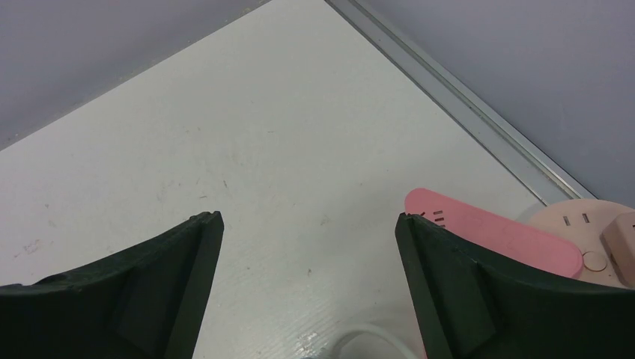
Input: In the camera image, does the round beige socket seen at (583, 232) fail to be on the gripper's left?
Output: Yes
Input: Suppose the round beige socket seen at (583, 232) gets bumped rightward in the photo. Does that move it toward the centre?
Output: No
